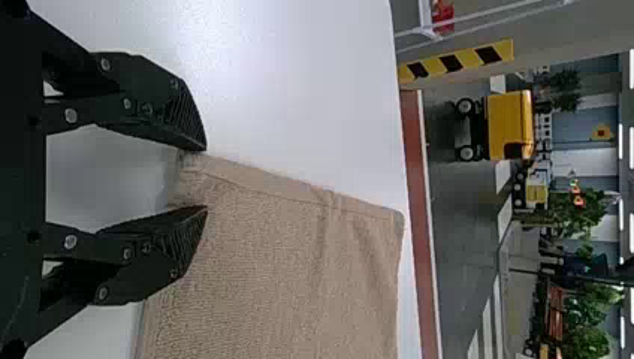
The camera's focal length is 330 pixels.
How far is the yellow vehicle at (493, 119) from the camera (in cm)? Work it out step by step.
Real size: about 70.0 cm
Endpoints: (493, 94), (495, 158)
Size in pixels = sqrt((495 - 493)^2 + (158 - 94)^2) = 64 px
Depth = focal length * real size / size in pixels = 330 * 70.0 / 64 = 360.9 cm
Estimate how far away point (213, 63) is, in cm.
23.3
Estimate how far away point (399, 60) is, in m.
1.947
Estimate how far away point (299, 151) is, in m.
0.300
